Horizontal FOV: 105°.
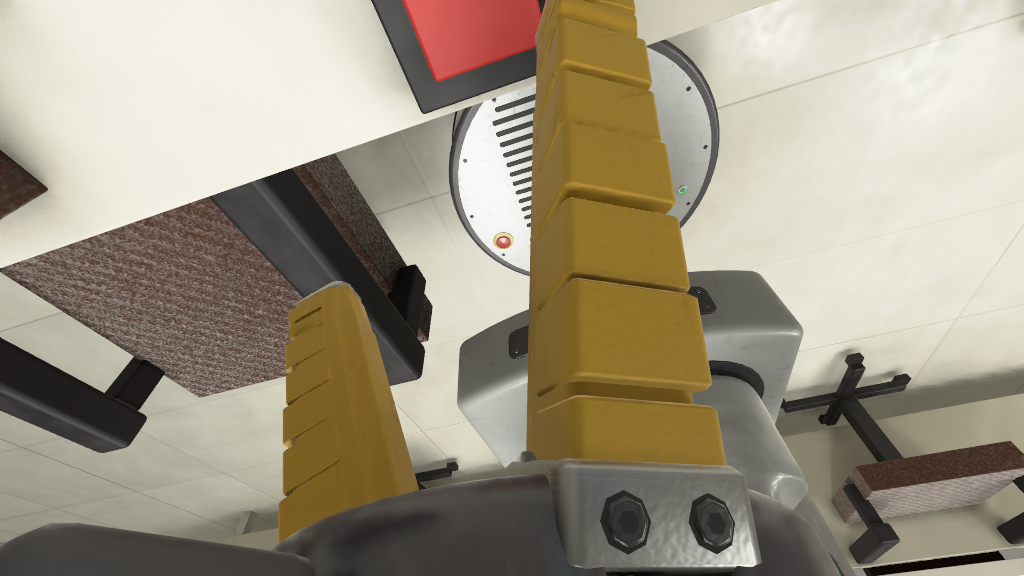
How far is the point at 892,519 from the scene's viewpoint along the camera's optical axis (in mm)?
1616

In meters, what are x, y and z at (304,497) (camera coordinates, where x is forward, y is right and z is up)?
(0.084, -0.044, -0.044)

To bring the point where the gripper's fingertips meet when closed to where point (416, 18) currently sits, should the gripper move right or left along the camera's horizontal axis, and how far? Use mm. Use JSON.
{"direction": "left", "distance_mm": 36}

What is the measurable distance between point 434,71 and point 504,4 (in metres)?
0.04

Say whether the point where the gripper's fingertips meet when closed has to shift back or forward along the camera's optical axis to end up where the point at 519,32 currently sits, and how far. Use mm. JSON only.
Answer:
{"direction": "forward", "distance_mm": 19}

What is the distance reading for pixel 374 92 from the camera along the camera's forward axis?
22.2 centimetres

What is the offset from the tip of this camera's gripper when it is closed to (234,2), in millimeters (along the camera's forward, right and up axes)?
(51, -133, 123)

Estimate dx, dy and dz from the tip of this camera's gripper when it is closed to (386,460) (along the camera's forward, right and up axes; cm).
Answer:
(-5.4, -2.6, -5.3)

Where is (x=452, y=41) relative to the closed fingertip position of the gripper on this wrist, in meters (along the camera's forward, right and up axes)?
(0.020, -0.023, 0.085)

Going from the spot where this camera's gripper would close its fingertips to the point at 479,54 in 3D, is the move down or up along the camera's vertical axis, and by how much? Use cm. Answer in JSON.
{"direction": "up", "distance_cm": 8.2}

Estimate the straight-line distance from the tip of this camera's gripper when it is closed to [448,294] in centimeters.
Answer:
126.0

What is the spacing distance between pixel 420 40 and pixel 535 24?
47 millimetres

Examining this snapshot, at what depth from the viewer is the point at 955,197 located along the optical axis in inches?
48.23

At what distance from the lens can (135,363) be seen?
70.9cm

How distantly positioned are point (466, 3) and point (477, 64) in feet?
0.07

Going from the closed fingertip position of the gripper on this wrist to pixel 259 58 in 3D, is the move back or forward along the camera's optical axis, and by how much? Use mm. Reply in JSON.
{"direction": "forward", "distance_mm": 67}

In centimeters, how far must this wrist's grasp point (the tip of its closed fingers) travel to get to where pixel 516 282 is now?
122.0

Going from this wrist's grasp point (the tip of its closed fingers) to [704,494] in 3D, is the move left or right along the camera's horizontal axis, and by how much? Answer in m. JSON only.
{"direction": "right", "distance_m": 0.020}

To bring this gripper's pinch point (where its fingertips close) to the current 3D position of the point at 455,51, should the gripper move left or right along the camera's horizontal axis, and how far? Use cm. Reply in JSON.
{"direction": "left", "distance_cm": 2.2}

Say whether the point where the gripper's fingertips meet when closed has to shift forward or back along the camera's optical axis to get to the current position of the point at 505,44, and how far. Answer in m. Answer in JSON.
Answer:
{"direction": "forward", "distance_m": 0.022}
